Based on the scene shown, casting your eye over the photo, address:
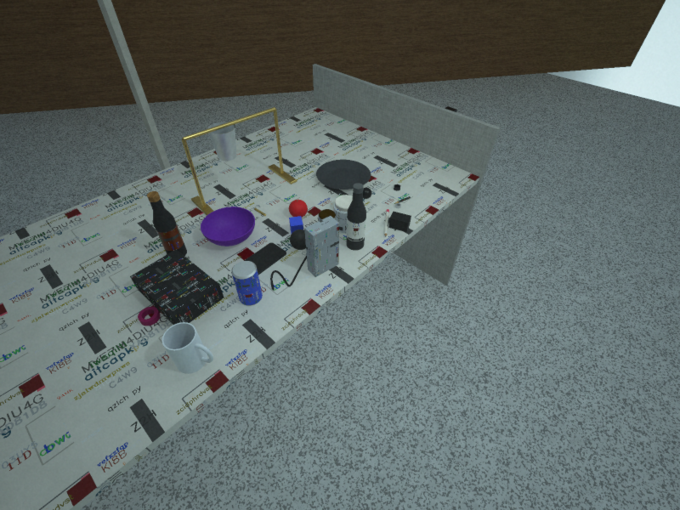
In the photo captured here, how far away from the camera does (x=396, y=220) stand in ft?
4.116

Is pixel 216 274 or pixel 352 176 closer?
pixel 216 274

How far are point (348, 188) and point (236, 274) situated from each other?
63.7 centimetres

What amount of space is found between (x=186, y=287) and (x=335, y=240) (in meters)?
0.434

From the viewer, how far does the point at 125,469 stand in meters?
0.763

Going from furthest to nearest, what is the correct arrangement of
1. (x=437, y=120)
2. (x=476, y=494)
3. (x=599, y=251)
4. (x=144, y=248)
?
(x=599, y=251) → (x=437, y=120) → (x=476, y=494) → (x=144, y=248)

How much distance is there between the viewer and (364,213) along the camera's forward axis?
1.114 m

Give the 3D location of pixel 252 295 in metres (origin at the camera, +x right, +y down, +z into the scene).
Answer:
(-0.240, 0.111, 1.012)

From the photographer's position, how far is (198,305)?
0.993m

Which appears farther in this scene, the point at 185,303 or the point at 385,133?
the point at 385,133

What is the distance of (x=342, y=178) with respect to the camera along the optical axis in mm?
1501

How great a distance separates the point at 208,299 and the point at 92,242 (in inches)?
20.87

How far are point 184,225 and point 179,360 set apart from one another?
58.3 centimetres

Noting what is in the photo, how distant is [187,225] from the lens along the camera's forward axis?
1286mm

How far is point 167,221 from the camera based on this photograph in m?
1.073

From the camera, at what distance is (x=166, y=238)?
1.102m

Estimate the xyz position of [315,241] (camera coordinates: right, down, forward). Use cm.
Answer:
(-6.7, -3.7, 102.1)
